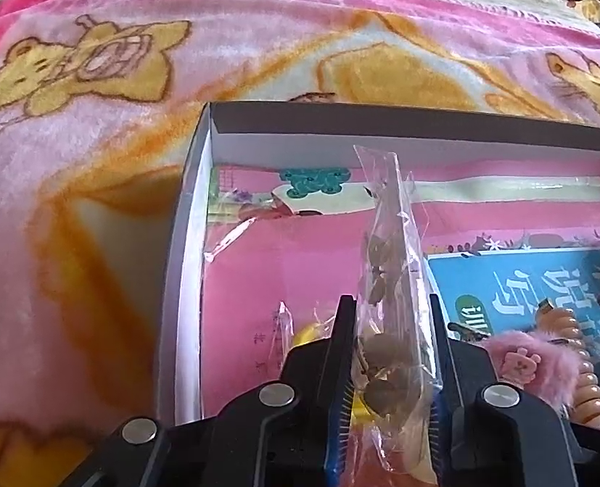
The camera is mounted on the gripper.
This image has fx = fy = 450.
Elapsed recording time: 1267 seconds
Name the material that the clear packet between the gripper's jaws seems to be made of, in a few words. Thin transparent plastic
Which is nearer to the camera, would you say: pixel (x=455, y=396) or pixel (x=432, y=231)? pixel (x=455, y=396)
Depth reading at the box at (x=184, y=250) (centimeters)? 15.4
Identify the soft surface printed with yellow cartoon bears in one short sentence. It is a plush blanket.
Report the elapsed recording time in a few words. 1267 seconds
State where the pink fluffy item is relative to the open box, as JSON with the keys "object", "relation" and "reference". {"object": "pink fluffy item", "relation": "in", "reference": "open box"}
